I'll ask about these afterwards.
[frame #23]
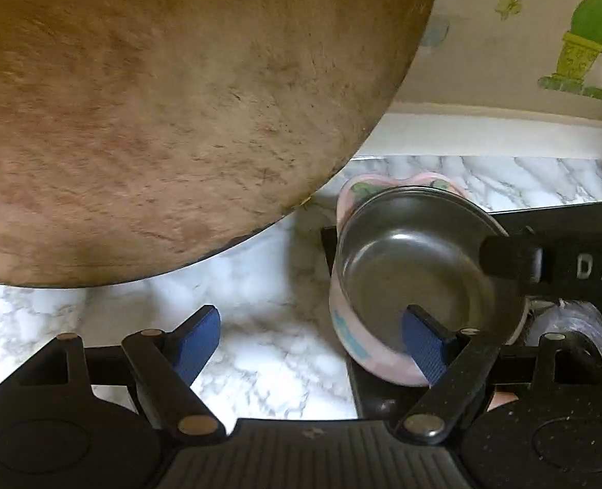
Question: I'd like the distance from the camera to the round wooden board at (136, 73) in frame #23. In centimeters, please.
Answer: 14.0 centimetres.

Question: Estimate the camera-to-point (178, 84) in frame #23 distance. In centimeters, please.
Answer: 15.2 centimetres.

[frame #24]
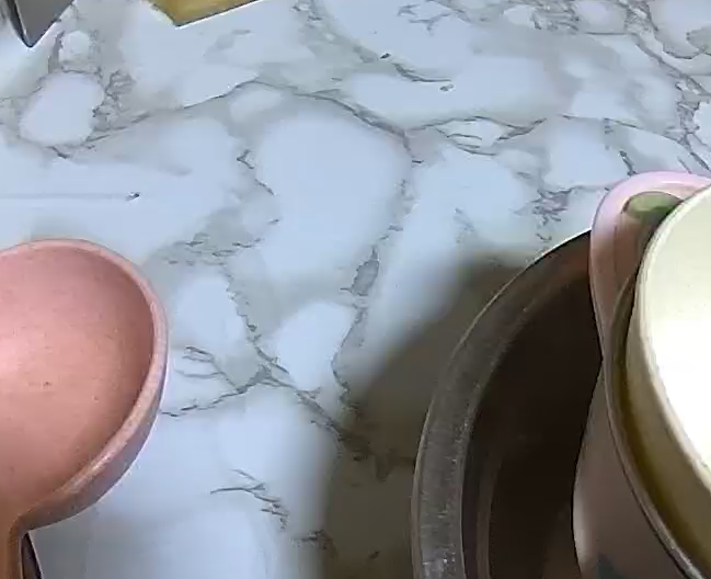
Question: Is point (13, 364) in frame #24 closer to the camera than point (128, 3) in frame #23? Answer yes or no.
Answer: No.

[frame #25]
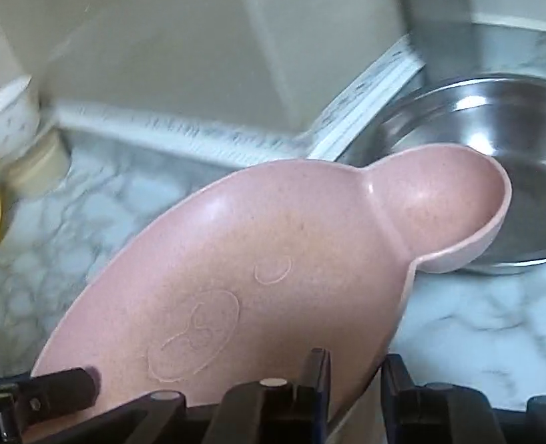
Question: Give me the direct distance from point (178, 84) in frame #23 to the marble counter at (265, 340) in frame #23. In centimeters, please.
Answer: 18.3 centimetres.

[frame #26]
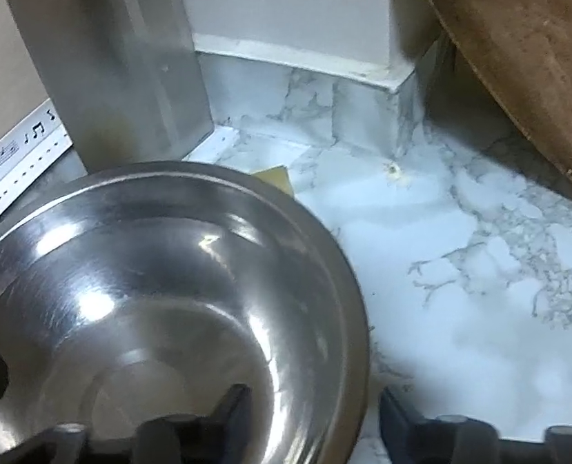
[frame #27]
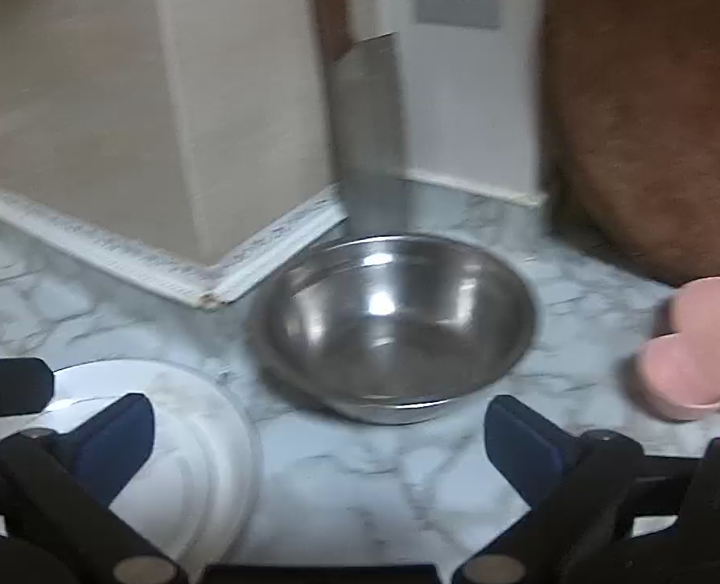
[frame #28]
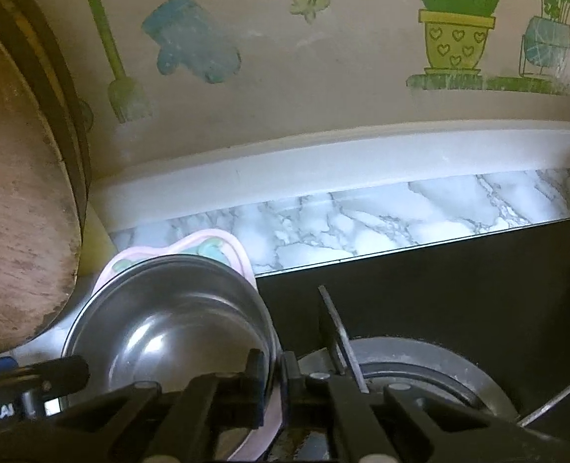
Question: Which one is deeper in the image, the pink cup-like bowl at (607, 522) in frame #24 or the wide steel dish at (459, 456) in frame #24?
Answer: The wide steel dish.

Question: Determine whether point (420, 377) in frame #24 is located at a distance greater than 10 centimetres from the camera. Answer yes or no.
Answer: Yes.

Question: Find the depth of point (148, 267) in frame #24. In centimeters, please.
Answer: 26.2 centimetres.

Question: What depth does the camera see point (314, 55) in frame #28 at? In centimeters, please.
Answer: 26.5 centimetres.

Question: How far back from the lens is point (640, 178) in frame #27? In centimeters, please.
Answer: 43.6 centimetres.

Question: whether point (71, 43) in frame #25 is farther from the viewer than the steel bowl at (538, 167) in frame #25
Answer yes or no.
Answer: Yes.

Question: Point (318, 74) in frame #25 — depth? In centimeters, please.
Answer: 32.4 centimetres.

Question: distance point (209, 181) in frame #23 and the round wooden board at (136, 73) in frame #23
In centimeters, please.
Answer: 8.3 centimetres.

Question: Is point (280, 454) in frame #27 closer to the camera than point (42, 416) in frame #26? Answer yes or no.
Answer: No.

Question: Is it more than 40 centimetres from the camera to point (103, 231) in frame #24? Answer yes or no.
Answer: No.

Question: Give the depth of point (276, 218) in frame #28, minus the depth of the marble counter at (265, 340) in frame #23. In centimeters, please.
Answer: 6.8 centimetres.

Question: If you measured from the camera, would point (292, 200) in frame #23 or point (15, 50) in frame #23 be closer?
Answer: Point (15, 50) in frame #23.

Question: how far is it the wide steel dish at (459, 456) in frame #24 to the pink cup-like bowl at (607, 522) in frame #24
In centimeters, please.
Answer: 3.4 centimetres.

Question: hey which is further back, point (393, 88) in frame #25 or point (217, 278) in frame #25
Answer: Point (393, 88) in frame #25.

